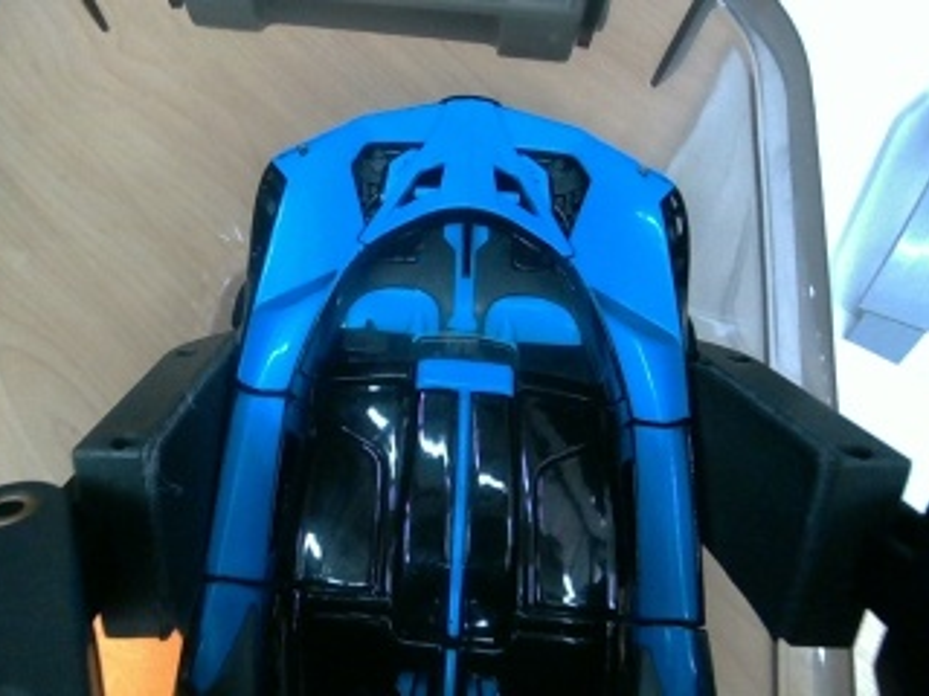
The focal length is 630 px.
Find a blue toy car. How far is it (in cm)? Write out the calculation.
Position in the image: (454, 552)
Endpoints: (233, 397), (686, 397)
Apparent size = 686 − 233 = 453 px
Physical size ≈ 5.7 cm
Distance = focal length × physical size / apparent size = 630 × 5.7 / 453 = 7.9 cm
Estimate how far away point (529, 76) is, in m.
0.265
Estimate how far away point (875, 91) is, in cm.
25.6
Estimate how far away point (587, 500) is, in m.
0.076
